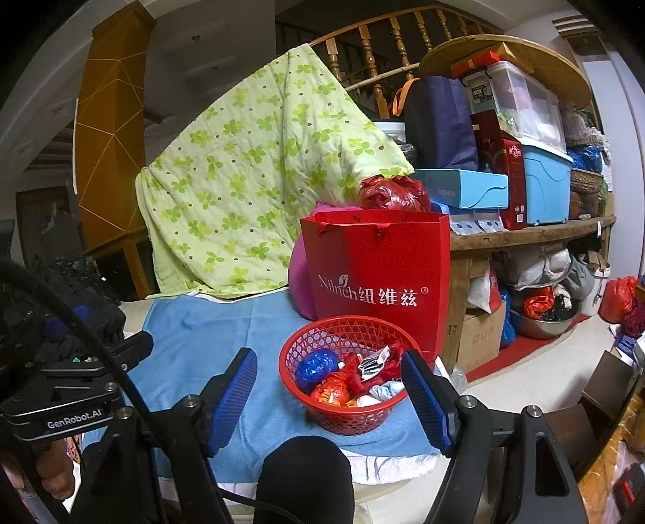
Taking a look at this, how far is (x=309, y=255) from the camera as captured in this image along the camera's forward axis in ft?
2.030

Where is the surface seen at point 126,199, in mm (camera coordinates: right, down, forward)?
(-1129, -476, 992)

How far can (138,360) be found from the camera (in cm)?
11.8

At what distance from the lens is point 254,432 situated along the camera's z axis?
1.317 ft

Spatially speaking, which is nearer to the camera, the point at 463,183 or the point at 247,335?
the point at 463,183

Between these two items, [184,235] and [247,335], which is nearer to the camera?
[247,335]

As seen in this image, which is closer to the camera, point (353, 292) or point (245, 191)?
point (353, 292)

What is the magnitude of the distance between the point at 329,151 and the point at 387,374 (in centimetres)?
80.8

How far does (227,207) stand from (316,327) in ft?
3.336

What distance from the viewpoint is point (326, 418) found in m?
0.364

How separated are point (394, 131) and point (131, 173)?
160.6 cm

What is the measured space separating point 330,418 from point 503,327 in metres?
1.056

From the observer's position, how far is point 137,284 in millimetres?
1088

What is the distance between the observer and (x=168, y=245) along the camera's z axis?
111.0cm

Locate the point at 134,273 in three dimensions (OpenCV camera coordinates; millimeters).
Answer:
(-1067, -61, 1065)

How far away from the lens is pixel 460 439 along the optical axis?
63 millimetres

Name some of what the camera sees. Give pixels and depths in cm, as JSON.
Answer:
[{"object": "blue towel", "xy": [226, 330], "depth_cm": 79.9}, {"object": "red basket", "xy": [343, 387], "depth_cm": 39.1}]

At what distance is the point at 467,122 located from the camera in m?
0.596
